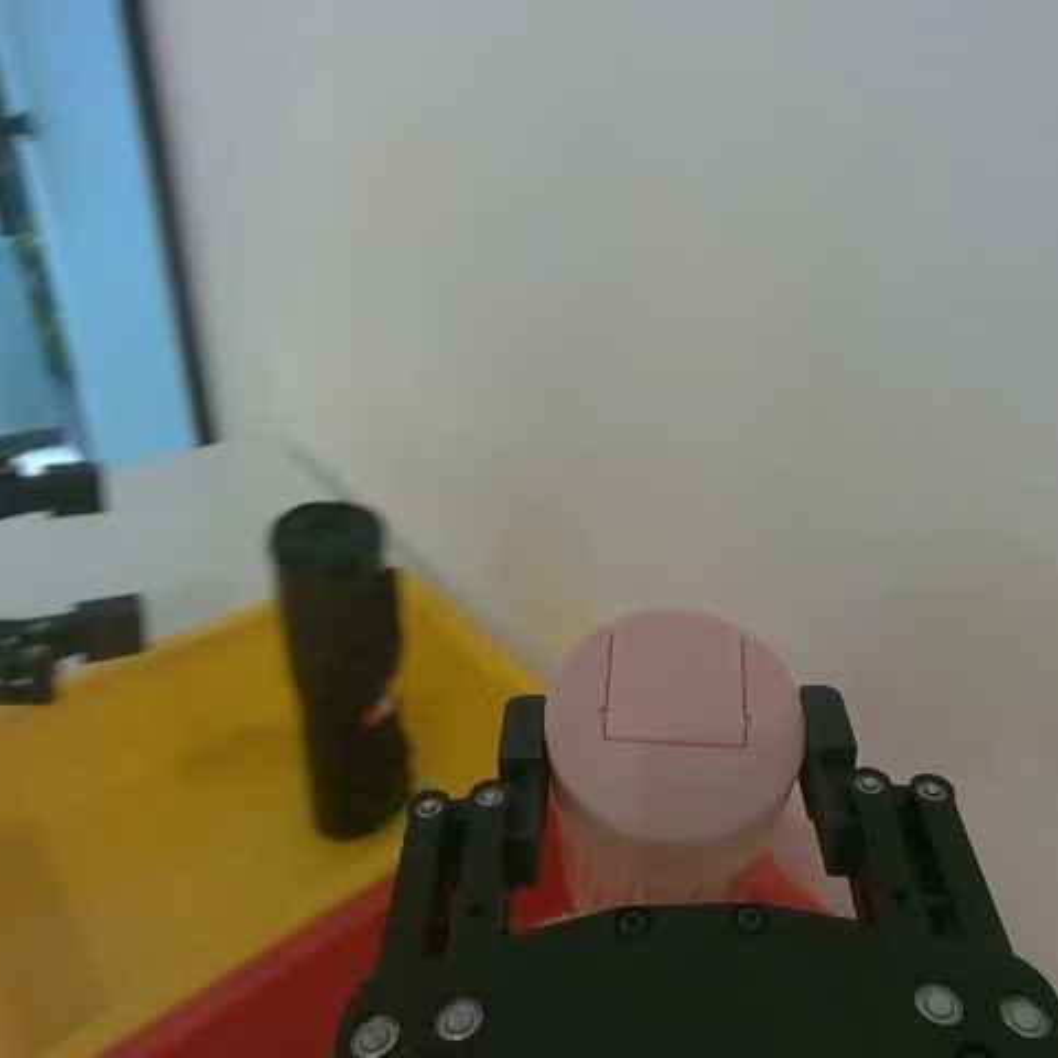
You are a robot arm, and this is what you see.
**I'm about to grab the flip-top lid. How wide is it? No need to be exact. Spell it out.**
forty-six millimetres

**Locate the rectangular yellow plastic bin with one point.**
128,827

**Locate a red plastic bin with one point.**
303,992

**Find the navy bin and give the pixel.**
no navy bin in view

